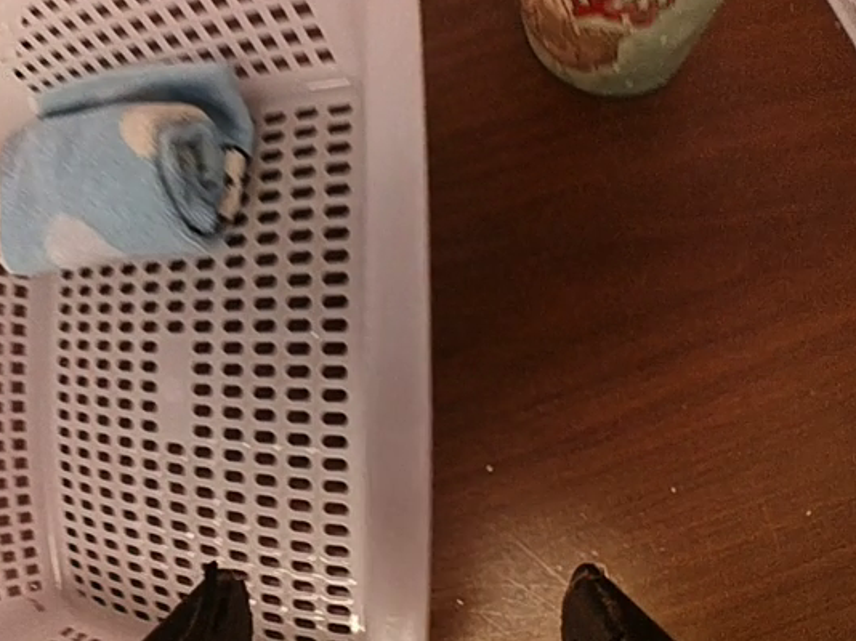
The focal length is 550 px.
Because of the blue towel at (127, 170), which side of the frame is the safe lane, right or left?

right

To push the blue towel at (127, 170) out of the shot without it ever being centred, should the camera turn right or left?

right

